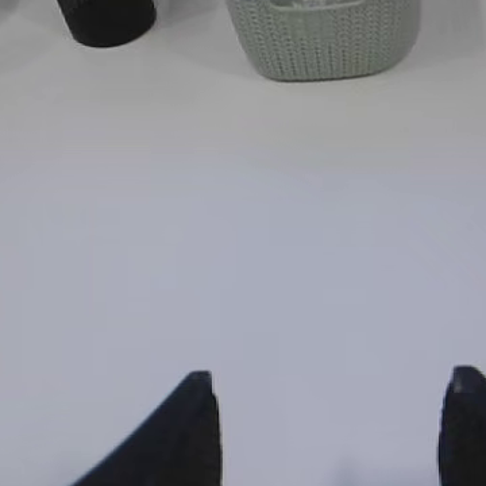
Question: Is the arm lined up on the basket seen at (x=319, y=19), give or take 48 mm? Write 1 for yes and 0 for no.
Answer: 1

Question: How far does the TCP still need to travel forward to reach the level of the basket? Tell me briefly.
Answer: 407 mm more.

